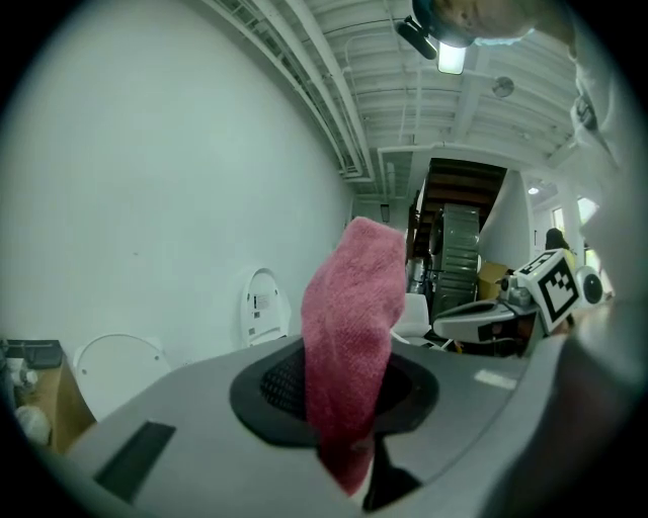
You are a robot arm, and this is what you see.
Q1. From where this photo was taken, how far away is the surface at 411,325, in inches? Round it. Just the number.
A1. 52

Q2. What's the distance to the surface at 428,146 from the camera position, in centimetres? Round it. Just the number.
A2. 138

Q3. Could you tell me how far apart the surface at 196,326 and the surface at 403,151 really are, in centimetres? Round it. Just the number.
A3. 256

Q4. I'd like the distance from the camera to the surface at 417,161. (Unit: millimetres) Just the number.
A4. 1777

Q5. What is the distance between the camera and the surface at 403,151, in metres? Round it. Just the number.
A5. 1.56

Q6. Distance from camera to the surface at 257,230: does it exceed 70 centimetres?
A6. Yes

